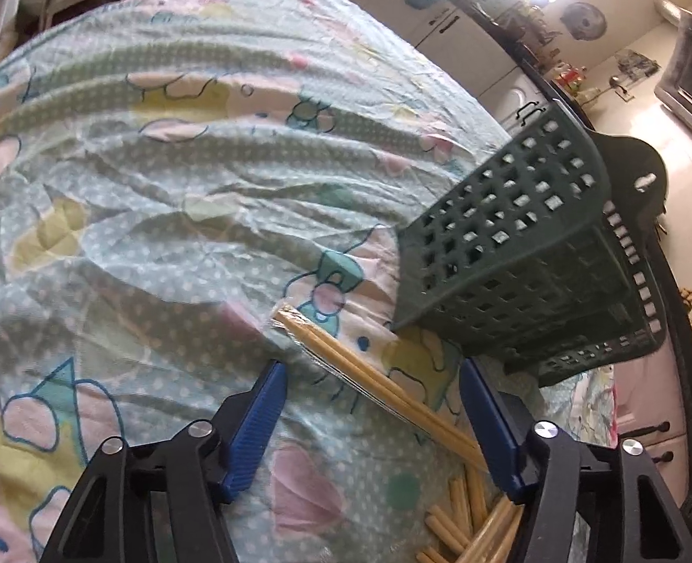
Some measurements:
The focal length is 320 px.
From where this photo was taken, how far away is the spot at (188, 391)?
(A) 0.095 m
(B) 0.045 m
A
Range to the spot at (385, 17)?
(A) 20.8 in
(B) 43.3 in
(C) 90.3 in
B
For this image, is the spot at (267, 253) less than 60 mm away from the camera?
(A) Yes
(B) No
B
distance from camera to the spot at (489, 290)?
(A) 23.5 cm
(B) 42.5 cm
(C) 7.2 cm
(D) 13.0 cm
D
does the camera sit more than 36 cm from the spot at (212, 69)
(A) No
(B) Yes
A
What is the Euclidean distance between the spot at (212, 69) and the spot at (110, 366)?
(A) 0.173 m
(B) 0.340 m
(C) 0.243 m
A
